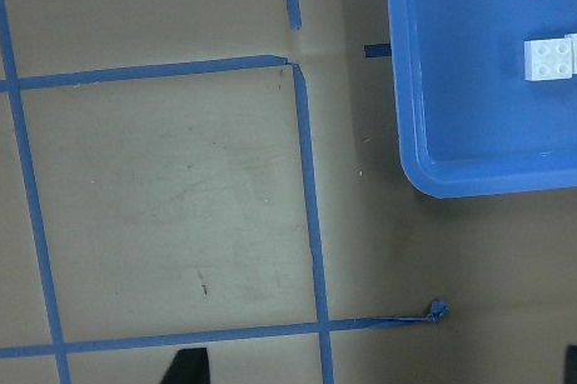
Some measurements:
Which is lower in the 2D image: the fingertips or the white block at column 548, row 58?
the fingertips
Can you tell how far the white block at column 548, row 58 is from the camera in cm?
46.4
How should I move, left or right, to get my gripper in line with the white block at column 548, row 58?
right
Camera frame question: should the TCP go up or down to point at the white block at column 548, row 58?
up
